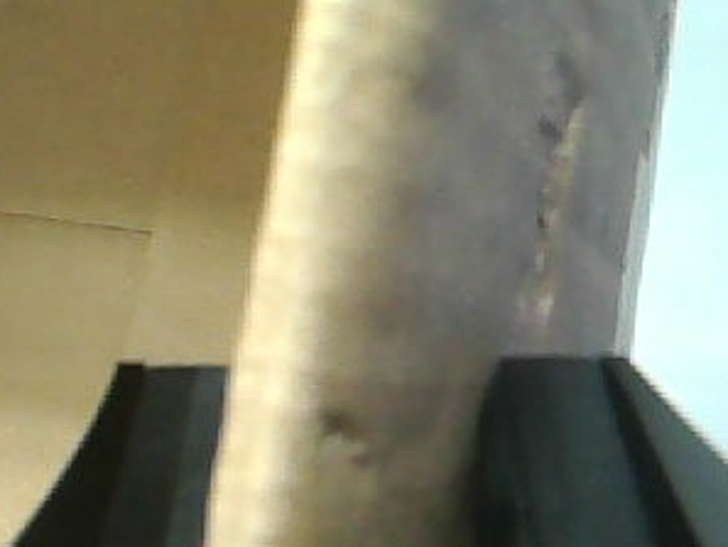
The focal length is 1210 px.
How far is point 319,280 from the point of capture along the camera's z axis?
0.073 metres

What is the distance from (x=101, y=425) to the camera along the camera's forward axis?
10.2 centimetres

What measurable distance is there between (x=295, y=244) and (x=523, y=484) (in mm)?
29

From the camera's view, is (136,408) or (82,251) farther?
(82,251)

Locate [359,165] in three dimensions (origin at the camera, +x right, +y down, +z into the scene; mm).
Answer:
(0, -6, 73)

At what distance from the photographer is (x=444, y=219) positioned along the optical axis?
0.270 ft

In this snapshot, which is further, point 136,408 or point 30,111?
point 30,111

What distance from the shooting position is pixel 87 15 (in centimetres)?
35.0

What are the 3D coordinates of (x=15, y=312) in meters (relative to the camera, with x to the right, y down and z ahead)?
(-0.098, 0.011, 0.348)

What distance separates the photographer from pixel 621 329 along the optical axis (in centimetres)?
20.3

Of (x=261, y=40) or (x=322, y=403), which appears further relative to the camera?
(x=261, y=40)

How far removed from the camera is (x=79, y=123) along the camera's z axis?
35.1 cm

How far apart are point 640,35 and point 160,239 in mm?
209

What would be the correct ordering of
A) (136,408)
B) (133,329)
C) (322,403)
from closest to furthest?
(322,403), (136,408), (133,329)

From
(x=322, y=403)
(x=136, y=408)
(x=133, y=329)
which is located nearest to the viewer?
(x=322, y=403)

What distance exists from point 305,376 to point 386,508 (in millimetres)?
13

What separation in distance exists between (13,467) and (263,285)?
0.936ft

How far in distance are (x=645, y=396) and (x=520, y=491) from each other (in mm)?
18

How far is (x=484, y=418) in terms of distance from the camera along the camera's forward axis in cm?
9.9

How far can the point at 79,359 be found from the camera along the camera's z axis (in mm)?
336

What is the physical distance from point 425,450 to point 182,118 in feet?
0.921

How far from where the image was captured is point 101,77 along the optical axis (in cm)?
34.8

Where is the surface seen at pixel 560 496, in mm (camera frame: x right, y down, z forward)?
(14, 16, 90)
